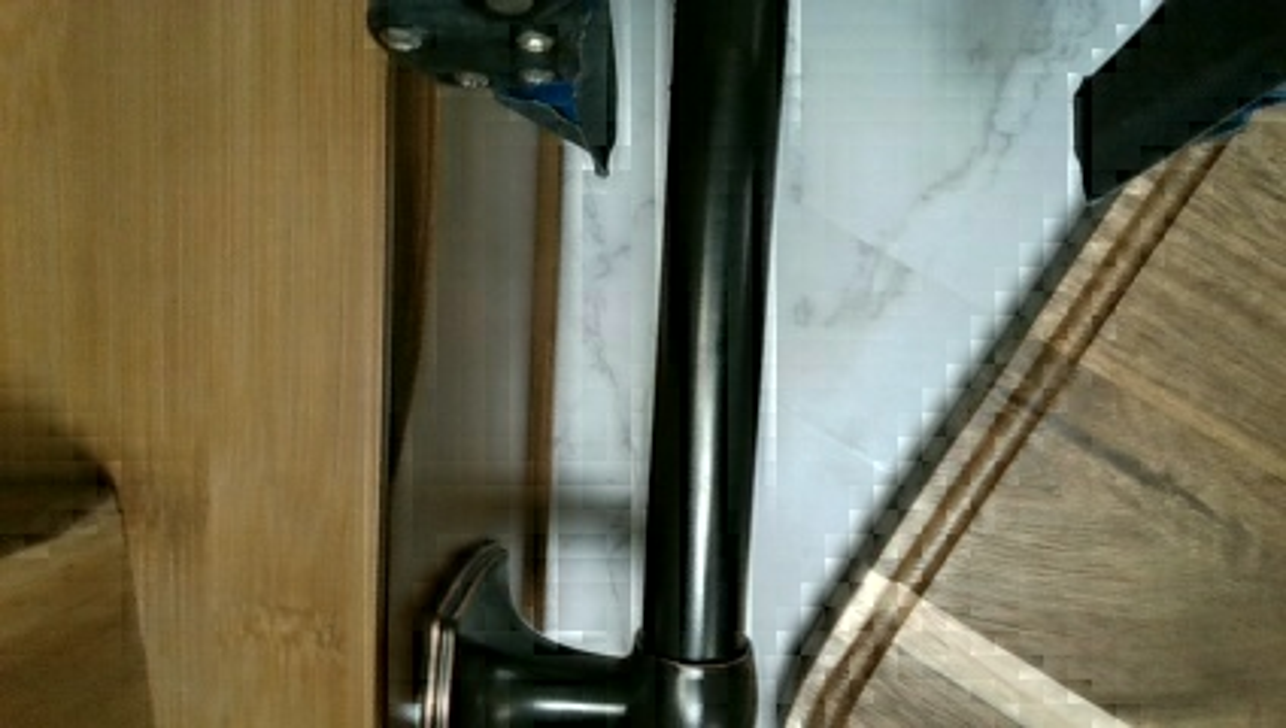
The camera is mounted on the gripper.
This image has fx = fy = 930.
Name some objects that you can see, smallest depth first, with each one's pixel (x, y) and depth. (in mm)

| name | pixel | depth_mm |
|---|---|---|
| dark bronze metal bar | [726, 56] | 173 |
| wooden cutting board | [1096, 538] | 241 |

